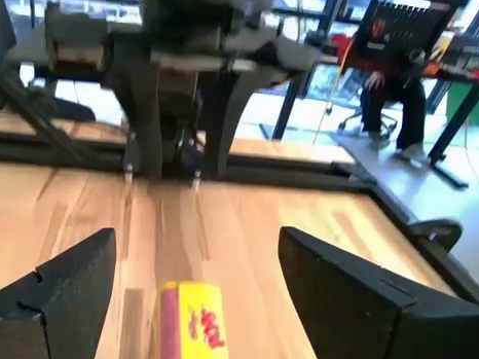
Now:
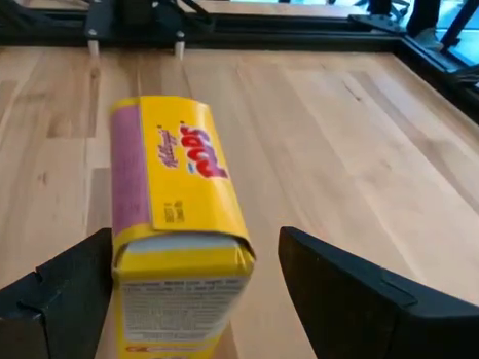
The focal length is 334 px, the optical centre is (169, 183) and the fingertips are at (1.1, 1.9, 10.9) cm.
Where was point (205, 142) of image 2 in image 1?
[213, 321]
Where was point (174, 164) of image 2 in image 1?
[196, 337]
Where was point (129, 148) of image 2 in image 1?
[170, 322]
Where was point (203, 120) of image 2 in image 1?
[215, 302]
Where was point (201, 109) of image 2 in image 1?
[215, 292]
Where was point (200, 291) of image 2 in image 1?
out of view
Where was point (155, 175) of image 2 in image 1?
[185, 344]
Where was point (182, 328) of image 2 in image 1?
out of view
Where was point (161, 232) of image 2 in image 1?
out of view
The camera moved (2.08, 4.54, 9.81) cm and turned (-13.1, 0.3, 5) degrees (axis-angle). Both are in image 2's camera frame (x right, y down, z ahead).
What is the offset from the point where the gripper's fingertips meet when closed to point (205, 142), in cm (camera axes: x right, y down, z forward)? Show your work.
In image 1: (213, 321)
Lens distortion: small
With the camera's turn undone = (213, 321) rotated by (13.1, -0.3, -5) degrees = (216, 234)
Disparity in y = 234 - 142 = 92 px
Pixels from centre = 234 - 183 = 51 px
Depth = (focal length × move down - pixels from centre × move ahead) / disparity = (334 × 4.54 - 51 × 9.81) / 92 = (1516.36 - 500.31) / 92 = 1016.05 / 92 = 11.0 cm
Right of the camera = (x - centre x) × depth / focal length = (205 - 169) × 11.0 / 334 = 1.2 cm
Down from the camera = (y - centre y) × depth / focal length = (142 - 183) × 11.0 / 334 = -1.4 cm
Offset = (right, down, depth) - fingertips = (1.2, -1.4, 11.0) - (1.1, 1.9, 10.9) = (0.1, -3.3, 0.1) cm
Would closing now pinch that exact spot? no
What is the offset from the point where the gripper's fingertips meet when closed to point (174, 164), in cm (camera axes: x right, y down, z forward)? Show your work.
In image 1: (196, 337)
Lens distortion: small
With the camera's turn undone = (196, 337) rotated by (13.1, -0.3, -5) degrees = (202, 249)
Disparity in y = 249 - 164 = 85 px
Pixels from centre = 249 - 183 = 66 px
Depth = (focal length × move down - pixels from centre × move ahead) / disparity = (334 × 4.54 - 66 × 9.81) / 85 = (1516.36 - 647.46) / 85 = 868.9 / 85 = 10.2 cm
Right of the camera = (x - centre x) × depth / focal length = (174 - 169) × 10.2 / 334 = 0.2 cm
Down from the camera = (y - centre y) × depth / focal length = (164 - 183) × 10.2 / 334 = -0.6 cm
Offset = (right, down, depth) - fingertips = (0.2, -0.6, 10.2) - (1.1, 1.9, 10.9) = (-0.9, -2.5, -0.7) cm
Would closing now pinch that exact spot? no
